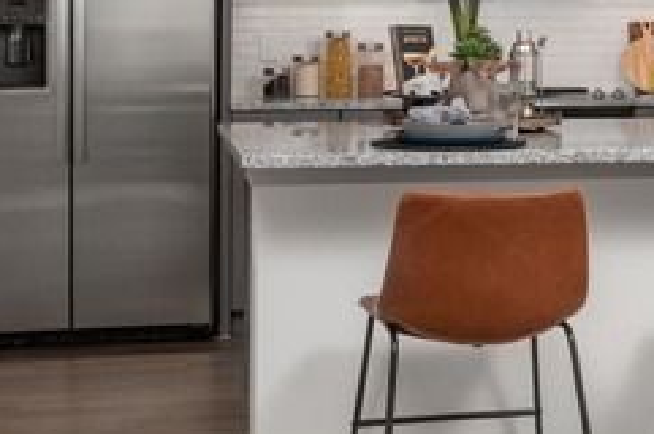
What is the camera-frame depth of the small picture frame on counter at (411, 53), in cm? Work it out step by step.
Edges: (399, 24), (399, 89)
Actual size parallel to the image plane ≈ 27.5 cm
Apparent size = 89 − 24 = 65 px
Focal length ≈ 1400 px
Distance = focal length × actual size / apparent size = 1400 × 27.5 / 65 = 592.3 cm
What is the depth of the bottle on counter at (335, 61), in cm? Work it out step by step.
Edges: (335, 30), (338, 100)
Actual size parallel to the image plane ≈ 29.2 cm
Apparent size = √((338 − 335)² + (100 − 30)²) = 70 px
Distance = focal length × actual size / apparent size = 1400 × 29.2 / 70 = 584.0 cm
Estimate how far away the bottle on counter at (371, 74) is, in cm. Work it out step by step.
Edges: (366, 42), (369, 99)
Actual size parallel to the image plane ≈ 24.1 cm
Apparent size = √((369 − 366)² + (99 − 42)²) = 57 px
Distance = focal length × actual size / apparent size = 1400 × 24.1 / 57 = 591.9 cm
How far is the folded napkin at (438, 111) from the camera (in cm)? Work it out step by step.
Edges: (406, 112), (472, 112)
Actual size parallel to the image plane ≈ 15.6 cm
Apparent size = 472 − 406 = 66 px
Distance = focal length × actual size / apparent size = 1400 × 15.6 / 66 = 330.9 cm
